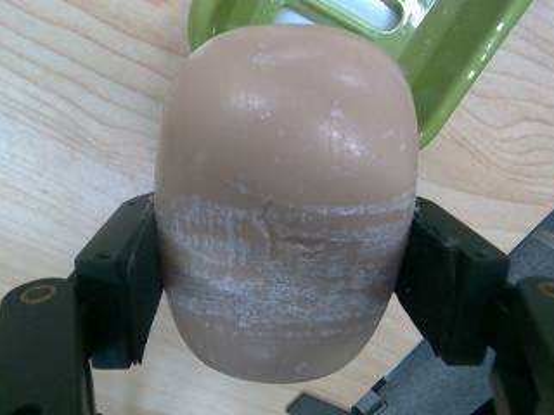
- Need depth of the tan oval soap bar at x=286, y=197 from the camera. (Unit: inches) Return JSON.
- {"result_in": 2.7}
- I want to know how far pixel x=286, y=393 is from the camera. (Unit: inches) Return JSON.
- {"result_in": 9.6}
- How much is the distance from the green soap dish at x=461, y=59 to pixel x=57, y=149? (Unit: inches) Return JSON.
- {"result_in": 6.4}
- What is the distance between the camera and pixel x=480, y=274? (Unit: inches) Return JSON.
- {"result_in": 2.8}
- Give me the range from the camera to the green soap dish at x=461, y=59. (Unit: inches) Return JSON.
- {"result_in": 4.9}
